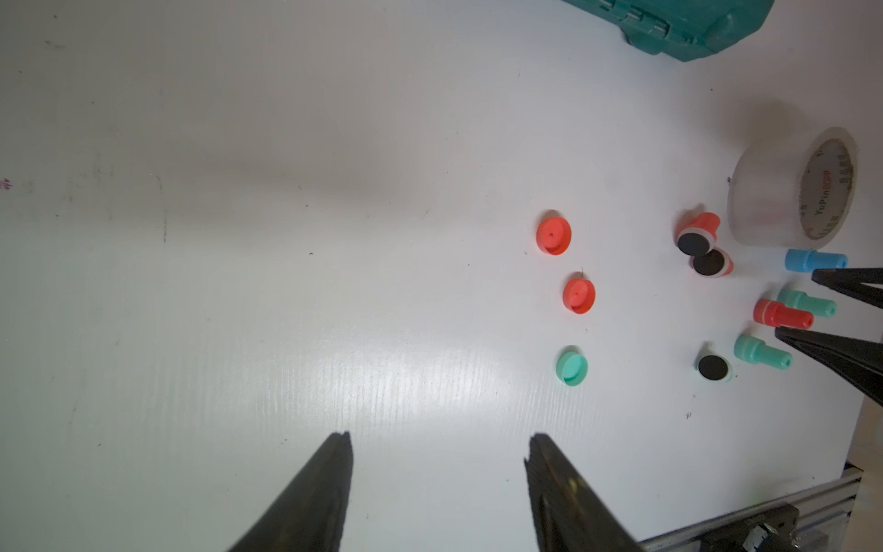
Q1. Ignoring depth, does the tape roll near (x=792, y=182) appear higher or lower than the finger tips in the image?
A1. Higher.

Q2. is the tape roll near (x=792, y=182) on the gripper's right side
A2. Yes.

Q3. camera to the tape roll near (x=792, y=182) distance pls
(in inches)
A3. Approx. 10.1 inches.

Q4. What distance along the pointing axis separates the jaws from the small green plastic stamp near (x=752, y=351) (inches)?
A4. Approx. 7.6 inches.

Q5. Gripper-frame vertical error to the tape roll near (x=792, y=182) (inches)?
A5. 1.5 inches up.

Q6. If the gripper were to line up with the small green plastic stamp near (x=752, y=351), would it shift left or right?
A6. Right.

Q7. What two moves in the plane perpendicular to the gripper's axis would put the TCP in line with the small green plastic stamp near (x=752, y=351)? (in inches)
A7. 13.0 inches right / 4.9 inches down.

